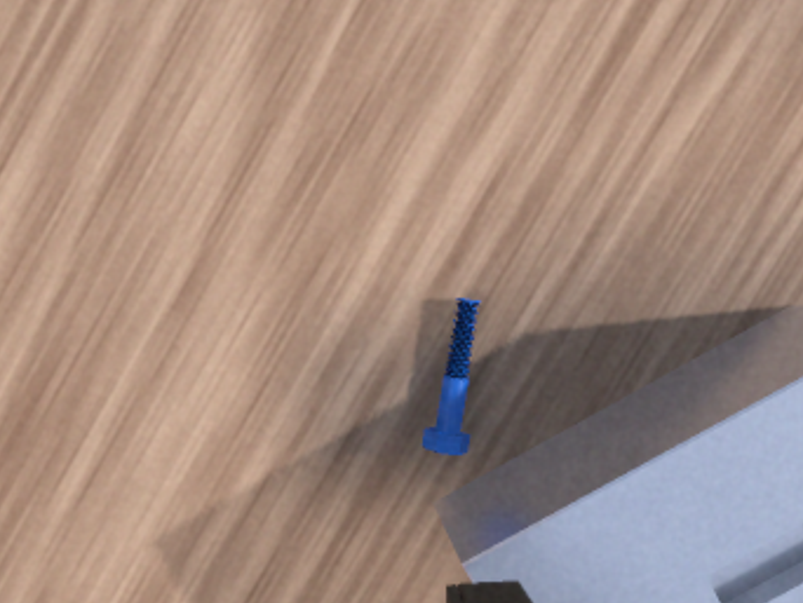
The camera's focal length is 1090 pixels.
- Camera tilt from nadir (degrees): 5 degrees
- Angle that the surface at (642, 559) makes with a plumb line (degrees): 90 degrees
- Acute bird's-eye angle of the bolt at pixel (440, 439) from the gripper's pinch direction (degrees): 79 degrees
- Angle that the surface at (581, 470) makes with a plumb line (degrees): 0 degrees
